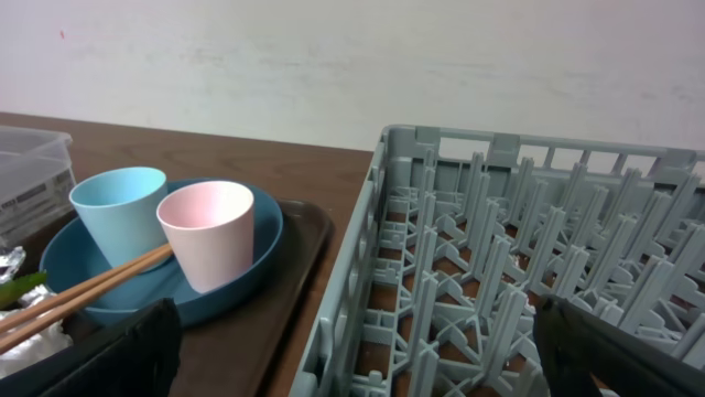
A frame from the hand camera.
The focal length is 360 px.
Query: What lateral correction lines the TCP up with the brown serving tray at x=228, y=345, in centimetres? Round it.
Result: Left by 10 centimetres
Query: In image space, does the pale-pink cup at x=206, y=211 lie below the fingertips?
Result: No
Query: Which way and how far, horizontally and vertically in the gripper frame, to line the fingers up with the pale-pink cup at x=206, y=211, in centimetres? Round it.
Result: Left by 13 centimetres; down by 8 centimetres
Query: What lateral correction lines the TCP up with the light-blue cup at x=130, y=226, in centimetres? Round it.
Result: Left by 19 centimetres
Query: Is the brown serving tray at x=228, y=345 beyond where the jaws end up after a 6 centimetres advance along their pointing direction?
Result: Yes
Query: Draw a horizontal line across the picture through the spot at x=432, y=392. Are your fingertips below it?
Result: No
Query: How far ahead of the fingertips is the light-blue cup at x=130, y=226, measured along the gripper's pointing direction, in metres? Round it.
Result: 0.19 metres
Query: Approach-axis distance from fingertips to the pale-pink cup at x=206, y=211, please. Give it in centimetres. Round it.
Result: 22 centimetres
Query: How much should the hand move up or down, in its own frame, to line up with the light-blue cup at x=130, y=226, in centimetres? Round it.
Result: Down by 8 centimetres
